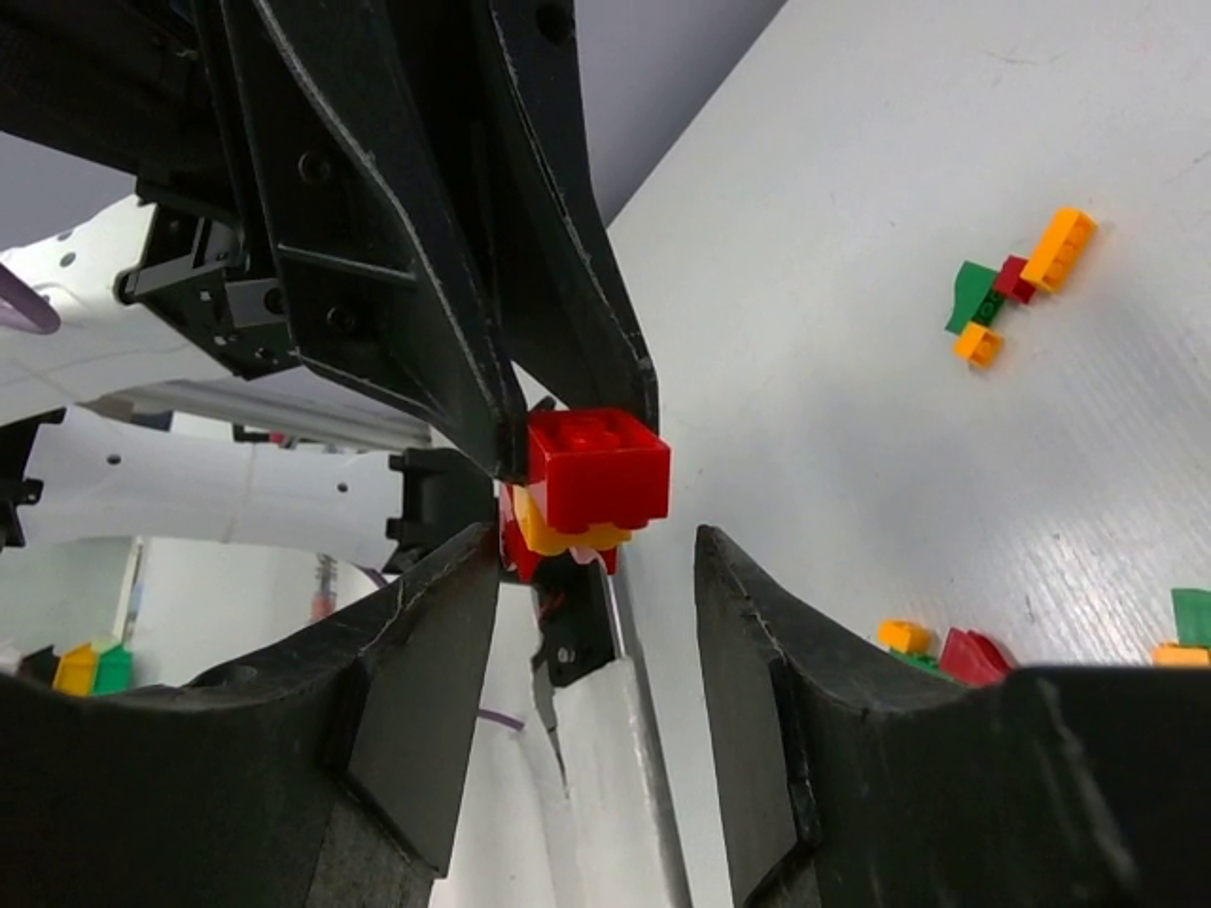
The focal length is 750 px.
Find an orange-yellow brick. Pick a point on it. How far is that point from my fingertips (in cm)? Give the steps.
Where the fingertips would meet: pixel (594, 542), depth ≈ 14.9 cm
Orange-yellow brick: pixel (1053, 260), depth ≈ 30.7 cm
Ahead = object depth - fingertip depth = 30.7 - 14.9 = 15.8 cm
Right of the fingertips ≈ 18.6 cm
Down from the fingertips ≈ -9.8 cm
Straight-line distance = √(ahead² + right² + down²) = √(15.8² + 18.6² + (-9.8)²) = 26.3 cm
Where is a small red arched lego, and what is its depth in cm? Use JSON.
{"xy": [598, 464], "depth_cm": 9.2}
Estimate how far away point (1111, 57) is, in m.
0.318
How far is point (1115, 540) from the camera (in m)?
0.279
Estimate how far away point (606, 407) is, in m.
0.108
